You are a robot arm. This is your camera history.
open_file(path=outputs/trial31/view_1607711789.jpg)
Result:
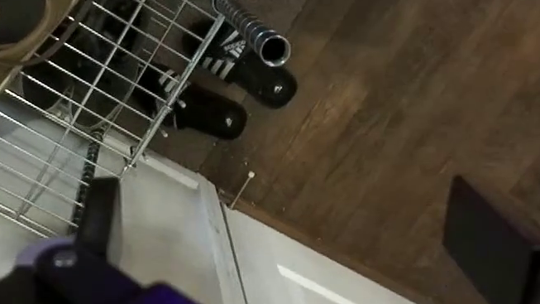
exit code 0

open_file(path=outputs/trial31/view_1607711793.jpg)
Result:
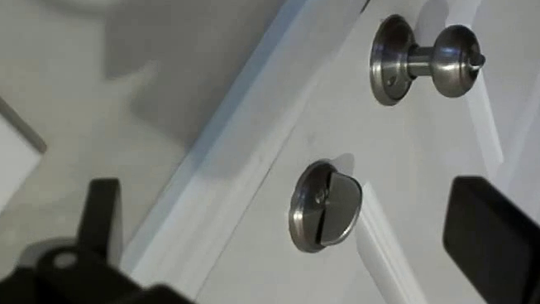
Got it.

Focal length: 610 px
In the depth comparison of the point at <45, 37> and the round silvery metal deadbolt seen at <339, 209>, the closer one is the point at <45, 37>.
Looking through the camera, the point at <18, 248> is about 23 cm away.
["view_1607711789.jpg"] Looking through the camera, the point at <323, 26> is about 139 cm away.
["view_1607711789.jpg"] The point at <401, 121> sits 152 cm from the camera.
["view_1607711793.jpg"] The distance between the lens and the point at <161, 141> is 29 cm.
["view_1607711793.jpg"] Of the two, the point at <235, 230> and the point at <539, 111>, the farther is the point at <539, 111>.
